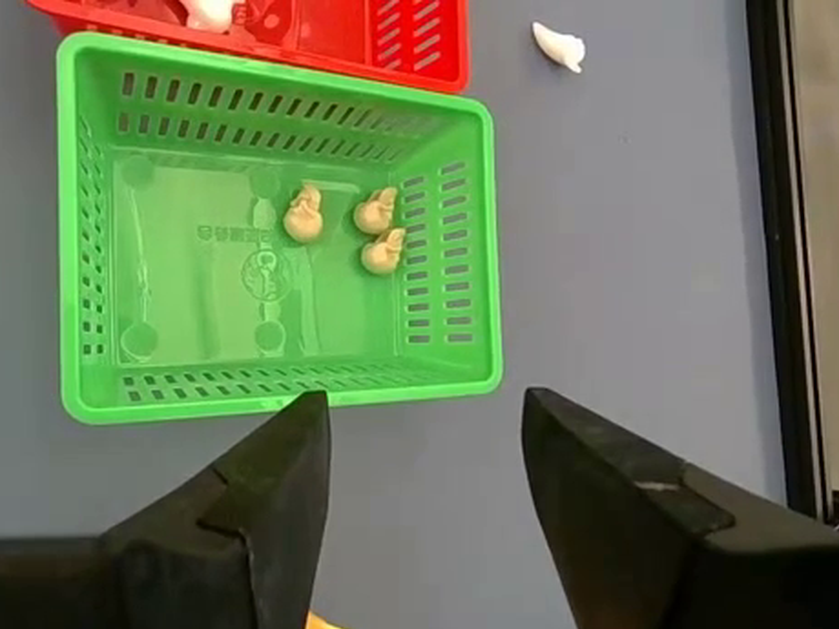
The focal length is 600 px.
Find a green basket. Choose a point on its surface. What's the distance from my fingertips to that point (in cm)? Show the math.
Where the fingertips would meet: at (422, 431), depth ~ 10.9 cm
Green basket: at (81, 219), depth ~ 17.5 cm
Forward = object depth - fingertip depth = 17.5 - 10.9 = 6.6 cm
Right of the fingertips ~ -9.5 cm
Down from the fingertips ~ -5.1 cm
Distance = sqrt(forward**2 + right**2 + down**2) = sqrt(6.6**2 + (-9.5)**2 + (-5.1)**2) = 12.6 cm
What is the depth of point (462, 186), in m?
0.24
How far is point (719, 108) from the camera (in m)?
0.38
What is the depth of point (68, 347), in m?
0.17
